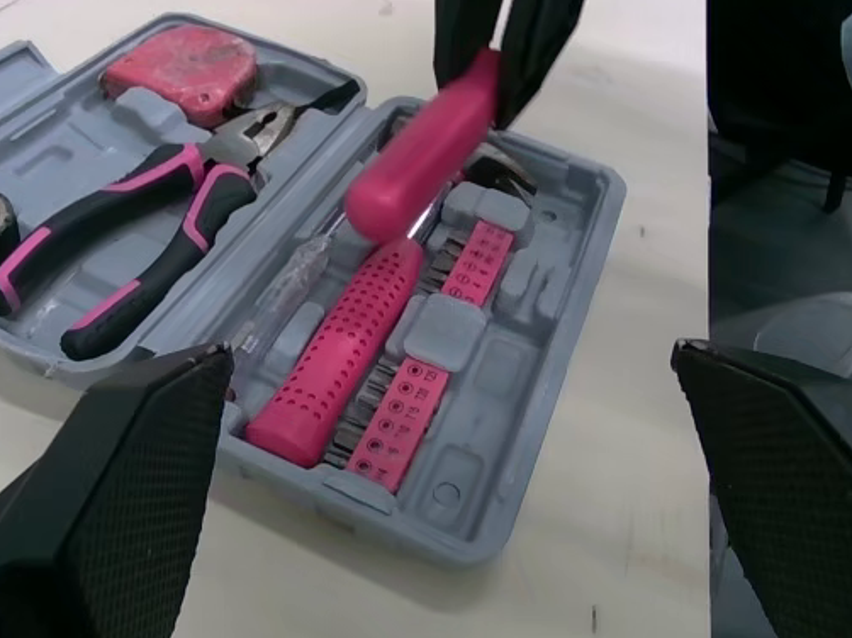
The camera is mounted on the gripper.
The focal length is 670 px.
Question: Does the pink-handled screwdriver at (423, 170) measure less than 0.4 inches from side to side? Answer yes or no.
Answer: no

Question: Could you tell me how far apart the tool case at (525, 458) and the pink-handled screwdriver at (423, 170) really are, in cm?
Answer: Best guess: 9.0 centimetres.

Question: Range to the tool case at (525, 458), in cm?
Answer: Its depth is about 19.7 centimetres.

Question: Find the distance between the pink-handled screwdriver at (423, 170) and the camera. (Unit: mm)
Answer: It's about 191 millimetres away.

